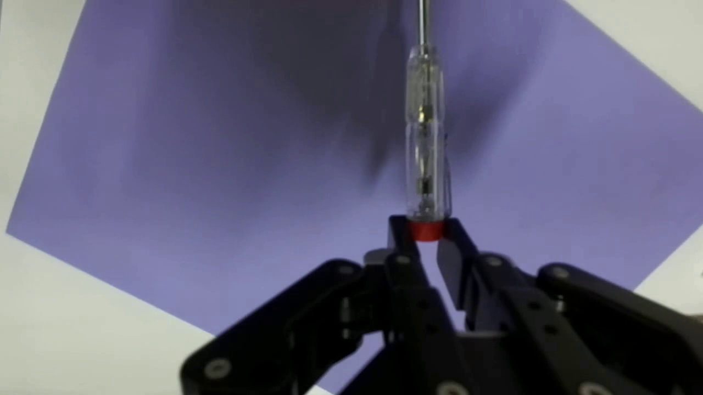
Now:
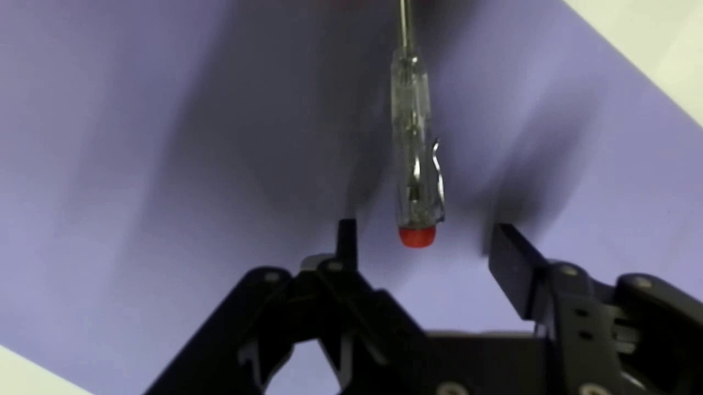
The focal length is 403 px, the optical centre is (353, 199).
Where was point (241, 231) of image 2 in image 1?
[303, 197]
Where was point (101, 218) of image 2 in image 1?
[195, 193]
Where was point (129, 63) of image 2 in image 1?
[210, 72]
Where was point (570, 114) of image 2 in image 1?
[566, 89]
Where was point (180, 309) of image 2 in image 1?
[259, 259]
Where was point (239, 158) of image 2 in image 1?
[299, 141]
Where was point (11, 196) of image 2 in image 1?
[127, 180]
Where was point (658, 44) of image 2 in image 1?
[640, 25]
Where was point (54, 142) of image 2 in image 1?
[156, 137]
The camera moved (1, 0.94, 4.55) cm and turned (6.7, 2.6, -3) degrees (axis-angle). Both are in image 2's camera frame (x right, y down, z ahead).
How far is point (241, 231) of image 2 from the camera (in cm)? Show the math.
In image 1: (303, 197)
Lens distortion: small
With the camera's turn undone = (303, 197) rotated by (-6.7, -2.6, 3) degrees = (283, 241)
Parallax in x = 283 - 241 = 42 px
Pixels from centre = 283 - 353 = -70 px
Depth = (focal length × move right - pixels from centre × move ahead) / parallax = (403 × 1 - (-70) × 4.55) / 42 = (403 - (-318.5)) / 42 = 721.5 / 42 = 17.2 cm
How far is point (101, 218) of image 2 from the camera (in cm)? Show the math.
In image 1: (195, 193)
Lens distortion: small
With the camera's turn undone = (195, 193) rotated by (-6.7, -2.6, 3) degrees = (172, 232)
Parallax in x = 172 - 101 = 71 px
Pixels from centre = 172 - 353 = -181 px
Depth = (focal length × move right - pixels from centre × move ahead) / parallax = (403 × 1 - (-181) × 4.55) / 71 = (403 - (-823.55)) / 71 = 1226.55 / 71 = 17.3 cm
